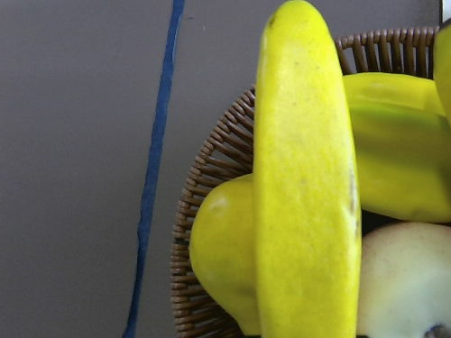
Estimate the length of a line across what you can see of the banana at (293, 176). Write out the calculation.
Real size ≈ 3.5 cm
Edges: (254, 177), (356, 175)
Apparent size = sqrt((356 - 254)^2 + (177 - 175)^2) = 102 px
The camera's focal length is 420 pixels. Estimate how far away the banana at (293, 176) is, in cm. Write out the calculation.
Depth = focal length * real size / apparent size = 420 * 3.5 / 102 = 14.4 cm
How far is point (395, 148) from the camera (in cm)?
17.9
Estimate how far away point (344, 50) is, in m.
0.22
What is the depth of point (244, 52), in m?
0.29
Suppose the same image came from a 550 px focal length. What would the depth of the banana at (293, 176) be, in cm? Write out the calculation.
Depth = focal length * real size / apparent size = 550 * 3.5 / 102 = 18.9 cm
